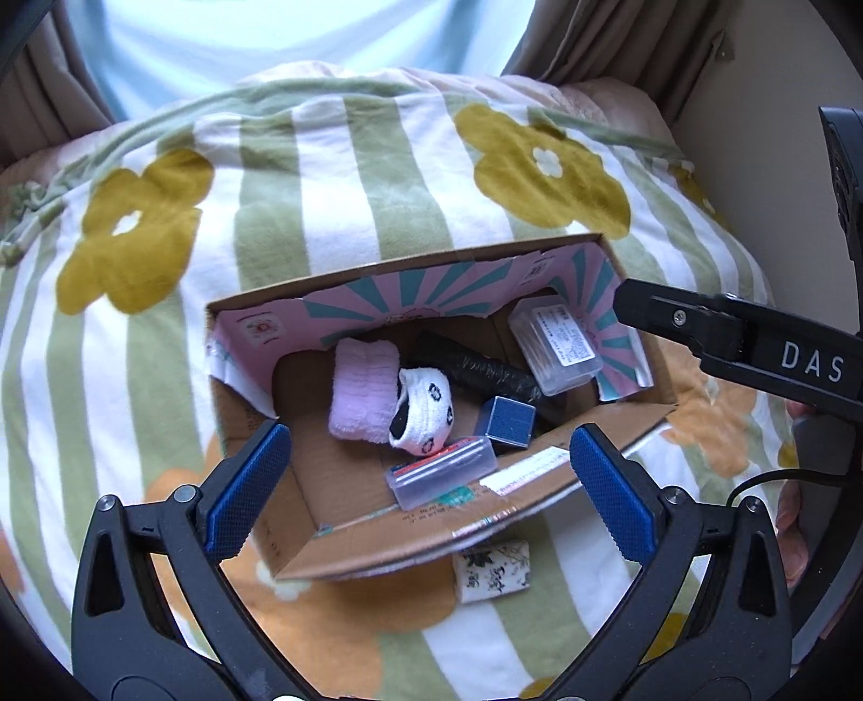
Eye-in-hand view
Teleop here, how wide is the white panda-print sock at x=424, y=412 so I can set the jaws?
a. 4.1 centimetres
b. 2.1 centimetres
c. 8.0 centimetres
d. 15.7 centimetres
a
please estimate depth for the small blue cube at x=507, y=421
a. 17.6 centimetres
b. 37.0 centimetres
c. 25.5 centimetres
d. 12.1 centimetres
c
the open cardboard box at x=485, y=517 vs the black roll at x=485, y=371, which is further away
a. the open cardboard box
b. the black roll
b
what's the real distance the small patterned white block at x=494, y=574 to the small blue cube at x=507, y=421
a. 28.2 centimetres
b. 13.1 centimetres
b
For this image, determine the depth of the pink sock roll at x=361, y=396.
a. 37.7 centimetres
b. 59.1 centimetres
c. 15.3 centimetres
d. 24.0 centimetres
d
